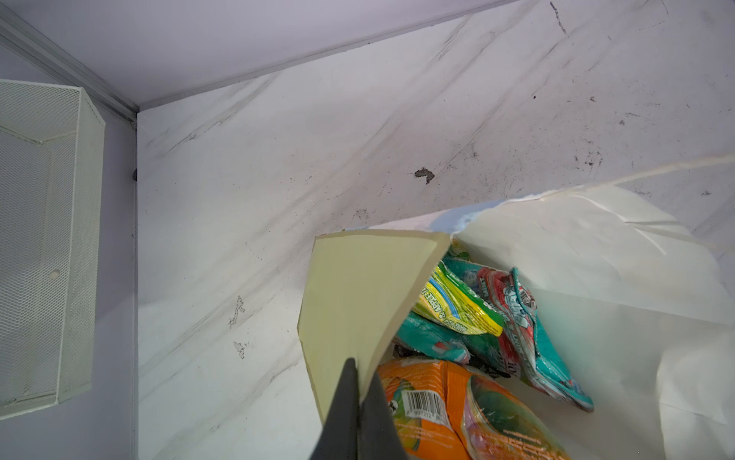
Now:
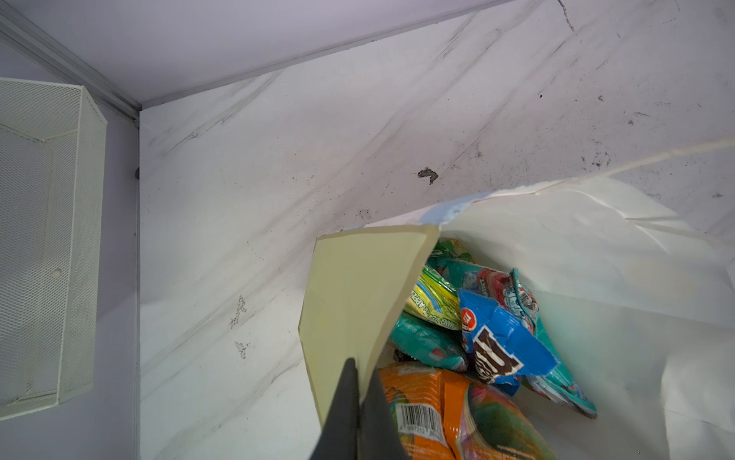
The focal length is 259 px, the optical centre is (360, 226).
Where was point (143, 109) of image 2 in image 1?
[141, 111]
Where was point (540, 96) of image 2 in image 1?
[533, 97]
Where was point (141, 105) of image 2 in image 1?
[139, 107]
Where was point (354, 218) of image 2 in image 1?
[352, 218]
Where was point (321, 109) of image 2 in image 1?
[318, 110]
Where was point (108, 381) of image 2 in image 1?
[106, 382]
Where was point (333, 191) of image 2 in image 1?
[331, 191]
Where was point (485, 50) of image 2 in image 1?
[480, 52]
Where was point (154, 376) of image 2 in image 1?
[153, 377]
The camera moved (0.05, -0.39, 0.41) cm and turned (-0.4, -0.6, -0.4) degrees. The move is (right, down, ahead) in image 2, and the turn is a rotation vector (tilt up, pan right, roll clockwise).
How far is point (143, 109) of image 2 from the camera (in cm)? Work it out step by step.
Match in image 1: (141, 111)
Lens distortion: small
Without the rotation = (141, 111) rotated by (0.4, 0.6, 0.4) degrees = (146, 108)
Disparity in x = 146 - 143 = 3 px, too small to triangulate
Depth by eye ≈ 54.4 cm
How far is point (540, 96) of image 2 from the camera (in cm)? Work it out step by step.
Match in image 1: (533, 97)
Lens distortion: small, but non-square pixels can throw off triangulation
Depth by eye ≈ 43.5 cm
